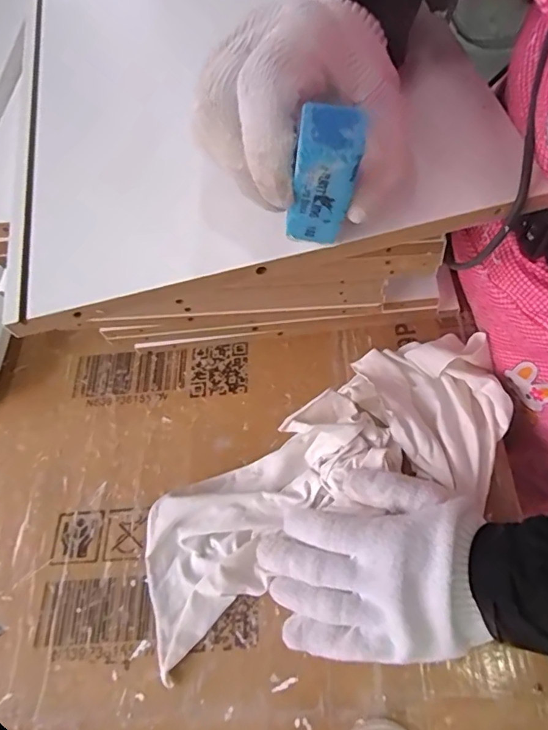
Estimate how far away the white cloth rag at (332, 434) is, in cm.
35.3
